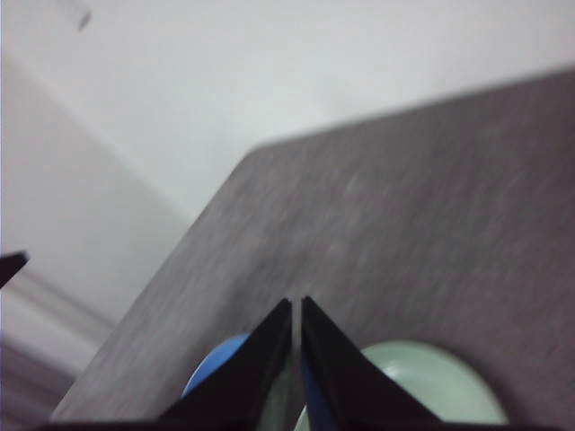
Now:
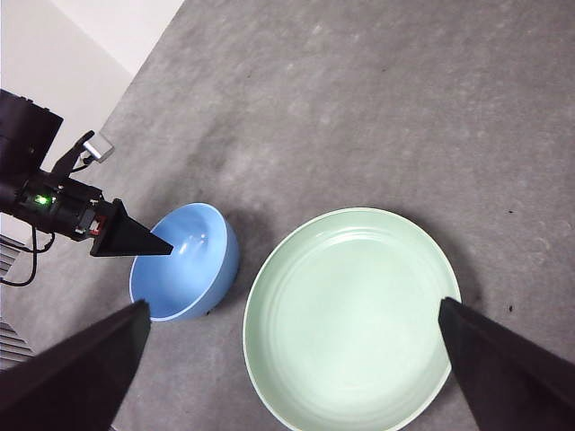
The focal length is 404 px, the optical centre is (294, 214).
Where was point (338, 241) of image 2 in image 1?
hidden
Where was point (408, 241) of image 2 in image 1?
[452, 378]
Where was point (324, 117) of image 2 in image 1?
[362, 256]
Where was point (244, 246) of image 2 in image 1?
hidden
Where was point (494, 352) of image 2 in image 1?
on the gripper
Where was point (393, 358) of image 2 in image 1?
out of view
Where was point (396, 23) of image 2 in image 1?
[421, 179]
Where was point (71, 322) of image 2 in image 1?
out of view
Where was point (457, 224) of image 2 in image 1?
[499, 361]
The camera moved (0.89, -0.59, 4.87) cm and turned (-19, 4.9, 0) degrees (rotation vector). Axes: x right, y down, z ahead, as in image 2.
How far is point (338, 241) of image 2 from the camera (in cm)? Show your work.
Same point in image 1: hidden, so can't triangulate
Depth ≈ 40.0 cm
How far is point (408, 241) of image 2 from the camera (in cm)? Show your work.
Same point in image 1: (452, 378)
Lens distortion: small
Without the rotation = (452, 378) rotated by (19, -4.9, 0) degrees = (404, 233)
Parallax in y = 233 − 241 = -8 px, too small to triangulate
Depth ≈ 35.5 cm
